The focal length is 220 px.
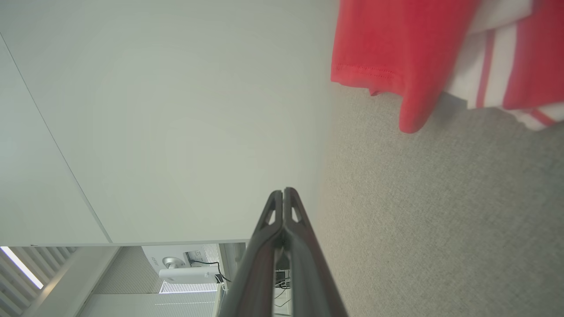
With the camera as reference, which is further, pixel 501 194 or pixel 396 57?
pixel 396 57

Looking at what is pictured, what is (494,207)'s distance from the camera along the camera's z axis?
122mm

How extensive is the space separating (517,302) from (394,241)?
0.342ft

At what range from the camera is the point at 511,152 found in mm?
112

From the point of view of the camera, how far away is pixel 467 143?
0.14m

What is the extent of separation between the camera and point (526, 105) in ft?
0.32

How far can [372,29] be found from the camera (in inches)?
6.66

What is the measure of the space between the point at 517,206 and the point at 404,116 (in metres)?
0.08

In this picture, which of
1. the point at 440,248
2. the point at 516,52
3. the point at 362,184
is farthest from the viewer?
the point at 362,184

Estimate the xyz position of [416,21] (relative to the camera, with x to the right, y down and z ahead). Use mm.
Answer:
(73, -84, 115)

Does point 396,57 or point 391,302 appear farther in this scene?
point 391,302

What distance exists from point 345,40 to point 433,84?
98mm

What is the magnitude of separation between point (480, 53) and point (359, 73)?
0.10m

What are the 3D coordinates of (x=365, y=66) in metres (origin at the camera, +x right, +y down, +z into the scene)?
(0.073, -0.097, 0.190)

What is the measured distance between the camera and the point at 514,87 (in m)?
0.10

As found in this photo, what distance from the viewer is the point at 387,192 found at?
219 mm

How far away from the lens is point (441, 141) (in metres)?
0.15
